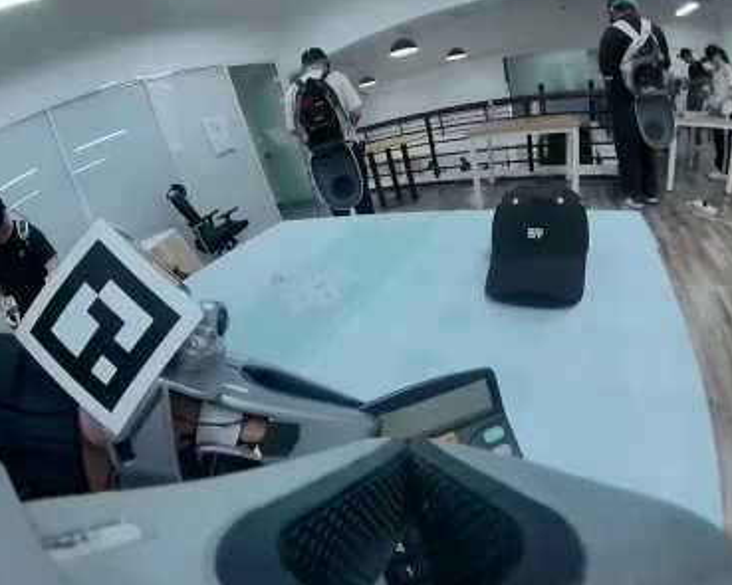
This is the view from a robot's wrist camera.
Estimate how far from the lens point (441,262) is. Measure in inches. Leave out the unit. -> 22.0
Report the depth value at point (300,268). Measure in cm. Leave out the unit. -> 72.2
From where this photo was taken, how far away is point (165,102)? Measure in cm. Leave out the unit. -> 281.2
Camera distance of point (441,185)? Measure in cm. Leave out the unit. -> 372.8
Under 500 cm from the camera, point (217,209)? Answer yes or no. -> yes
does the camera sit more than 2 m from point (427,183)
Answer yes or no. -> yes
